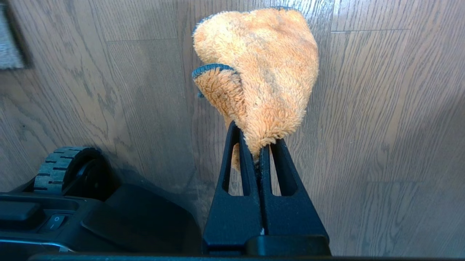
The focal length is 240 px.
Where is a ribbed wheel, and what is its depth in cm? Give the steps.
Location: (59, 170)
Endpoints: (50, 153), (73, 178)
Apparent span = √((73 - 50)² + (178 - 153)²) = 34 px
Actual span ≈ 6.1 cm
Distance from the camera = focal length × actual span / apparent span = 240 × 6.1 / 34 = 43.1 cm
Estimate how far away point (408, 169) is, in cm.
48.5
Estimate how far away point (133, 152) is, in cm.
49.6
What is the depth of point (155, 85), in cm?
42.3
